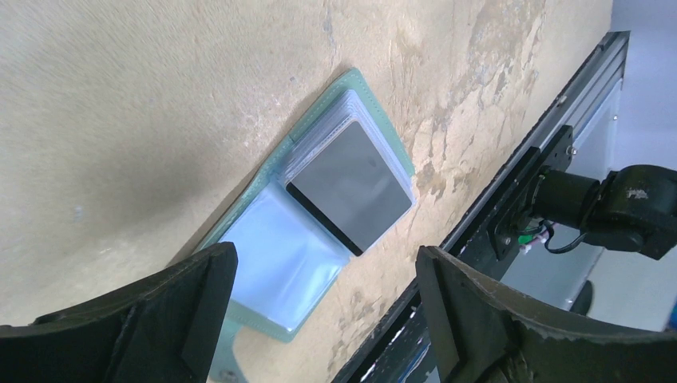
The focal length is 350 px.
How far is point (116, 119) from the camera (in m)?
0.14
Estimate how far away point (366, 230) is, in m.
0.23
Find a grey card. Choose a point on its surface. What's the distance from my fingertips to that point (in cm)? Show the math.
Where the fingertips would meet: at (325, 250), depth ≈ 14.8 cm
Grey card: at (346, 187), depth ≈ 20.4 cm
Ahead = object depth − fingertip depth = 20.4 − 14.8 = 5.6 cm
Right of the fingertips ≈ 1.0 cm
Down from the fingertips ≈ -2.8 cm
Total distance = √(ahead² + right² + down²) = √(5.6² + 1.0² + (-2.8)²) = 6.3 cm
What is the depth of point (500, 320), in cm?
7.3
